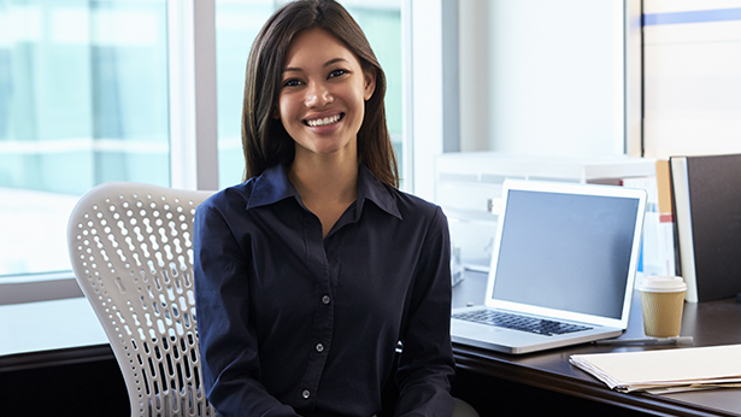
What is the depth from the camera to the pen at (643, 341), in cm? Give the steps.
Edge pixels: (593, 342), (693, 340)
True span parallel to the image plane ≈ 15.7 cm
Apparent span = √((693 − 593)² + (342 − 340)²) = 100 px
Focal length ≈ 870 px
Distance = focal length × true span / apparent span = 870 × 15.7 / 100 = 136.6 cm
